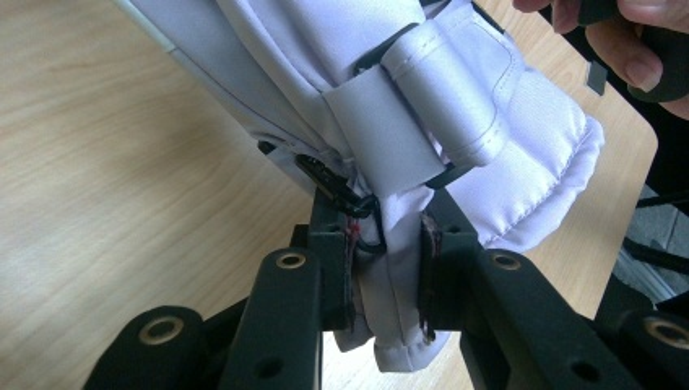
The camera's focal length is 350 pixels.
- Quick one: pixel [647, 137] or pixel [405, 366], which is farther out from the camera? Answer in a sentence.
- I'd go with pixel [647, 137].
- Which one is closer to the lens, pixel [52, 207] or the black buckle at [338, 187], in this image? Answer in a sentence.
- That would be the black buckle at [338, 187].
- Depth estimate for pixel [442, 132], please. Tell me briefly.
- Approximately 74 mm.
- does pixel [208, 44] sit further than 200 mm away from the lens
- No
- If I'm looking through this camera, how far away is pixel [309, 72]? Answer in a sentence.
- That's 77 mm.
